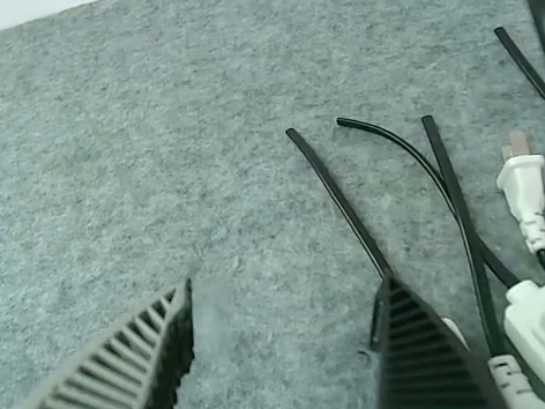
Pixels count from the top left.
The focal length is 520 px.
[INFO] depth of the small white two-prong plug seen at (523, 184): 23 centimeters.
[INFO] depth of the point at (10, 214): 33 centimeters.
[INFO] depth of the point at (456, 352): 10 centimeters.
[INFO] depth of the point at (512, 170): 23 centimeters.
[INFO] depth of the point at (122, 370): 9 centimeters.
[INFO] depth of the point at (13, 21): 46 centimeters.
